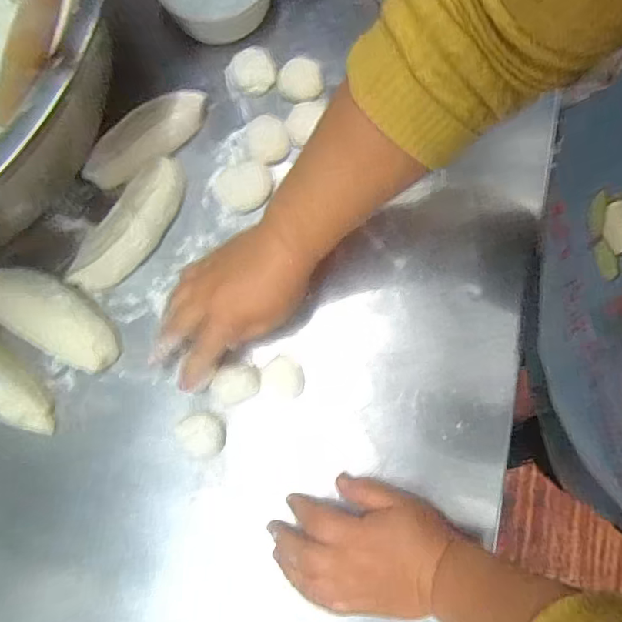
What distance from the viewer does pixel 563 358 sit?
0.266 m

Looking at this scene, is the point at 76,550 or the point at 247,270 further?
the point at 76,550

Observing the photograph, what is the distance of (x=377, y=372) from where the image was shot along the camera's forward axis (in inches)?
17.57

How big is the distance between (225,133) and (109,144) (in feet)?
0.350

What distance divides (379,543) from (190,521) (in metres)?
0.161

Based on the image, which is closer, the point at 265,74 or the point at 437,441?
the point at 437,441

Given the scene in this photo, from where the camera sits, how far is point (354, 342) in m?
0.455

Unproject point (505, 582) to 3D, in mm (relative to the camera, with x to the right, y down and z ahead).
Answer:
(122, 170, 320)

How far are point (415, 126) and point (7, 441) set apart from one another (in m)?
0.415

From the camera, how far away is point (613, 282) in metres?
0.205

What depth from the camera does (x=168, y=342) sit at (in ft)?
1.307

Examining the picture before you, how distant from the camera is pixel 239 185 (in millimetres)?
484

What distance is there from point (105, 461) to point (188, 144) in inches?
11.81

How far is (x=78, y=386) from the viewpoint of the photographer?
1.485ft

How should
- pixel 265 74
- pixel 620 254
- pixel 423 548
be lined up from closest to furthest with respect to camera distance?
pixel 620 254
pixel 423 548
pixel 265 74

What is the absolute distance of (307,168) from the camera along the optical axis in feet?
1.185

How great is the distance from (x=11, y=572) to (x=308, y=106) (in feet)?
1.591

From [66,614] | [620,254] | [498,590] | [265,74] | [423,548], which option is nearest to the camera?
[620,254]

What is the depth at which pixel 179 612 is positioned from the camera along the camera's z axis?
417mm

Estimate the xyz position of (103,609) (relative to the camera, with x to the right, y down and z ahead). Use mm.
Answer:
(-171, 246, 421)

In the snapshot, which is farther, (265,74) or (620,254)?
(265,74)

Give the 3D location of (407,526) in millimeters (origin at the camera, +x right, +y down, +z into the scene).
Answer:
(72, 161, 382)

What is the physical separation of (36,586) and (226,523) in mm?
165
